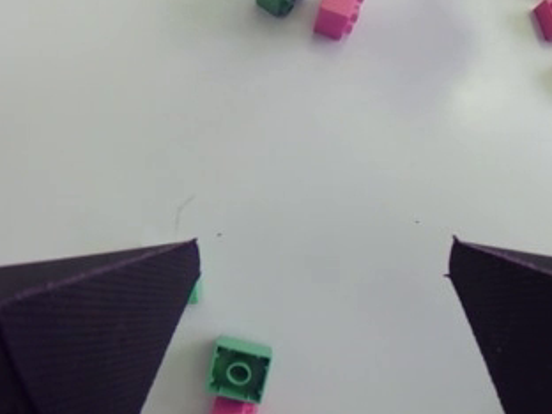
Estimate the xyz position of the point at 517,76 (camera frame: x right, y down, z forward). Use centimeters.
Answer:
(17.7, -9.1, 24.5)

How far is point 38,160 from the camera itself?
23.2 cm

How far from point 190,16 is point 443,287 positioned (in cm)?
24.0

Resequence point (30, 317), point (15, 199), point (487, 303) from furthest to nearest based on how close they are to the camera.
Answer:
point (15, 199) → point (487, 303) → point (30, 317)

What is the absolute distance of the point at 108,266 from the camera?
0.244 feet

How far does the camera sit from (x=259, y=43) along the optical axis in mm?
240

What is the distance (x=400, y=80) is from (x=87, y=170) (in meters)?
0.209

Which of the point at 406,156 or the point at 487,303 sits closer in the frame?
the point at 487,303

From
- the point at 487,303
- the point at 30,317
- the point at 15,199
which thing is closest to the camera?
the point at 30,317

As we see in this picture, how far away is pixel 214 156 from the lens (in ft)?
0.774

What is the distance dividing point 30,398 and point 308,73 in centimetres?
23.0

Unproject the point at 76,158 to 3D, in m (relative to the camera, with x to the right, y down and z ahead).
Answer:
(-0.128, -0.027, 0.233)

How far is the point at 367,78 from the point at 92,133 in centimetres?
17.9

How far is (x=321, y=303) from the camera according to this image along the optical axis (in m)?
0.234

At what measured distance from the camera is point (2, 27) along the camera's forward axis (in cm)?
23.6

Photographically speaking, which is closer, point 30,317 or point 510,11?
point 30,317

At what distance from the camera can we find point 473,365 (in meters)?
0.234

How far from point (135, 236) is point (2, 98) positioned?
14.4 centimetres

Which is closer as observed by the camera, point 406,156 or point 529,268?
point 529,268

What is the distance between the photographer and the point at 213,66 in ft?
0.783

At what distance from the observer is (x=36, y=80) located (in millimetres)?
235

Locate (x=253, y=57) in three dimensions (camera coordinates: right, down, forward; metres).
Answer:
(-0.015, -0.093, 0.240)

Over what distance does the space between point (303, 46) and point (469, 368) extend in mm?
241
